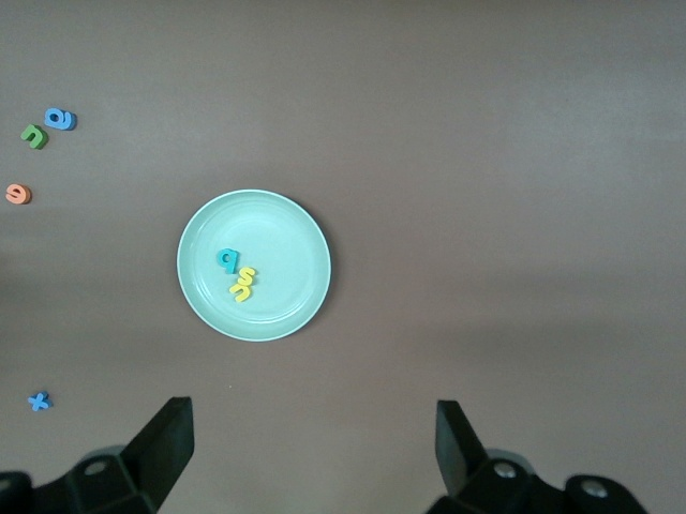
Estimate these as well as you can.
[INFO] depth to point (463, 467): 0.11 metres.
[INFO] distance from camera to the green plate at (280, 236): 0.54 metres.
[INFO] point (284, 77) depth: 0.52 metres.
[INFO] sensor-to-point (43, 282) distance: 0.57 metres.
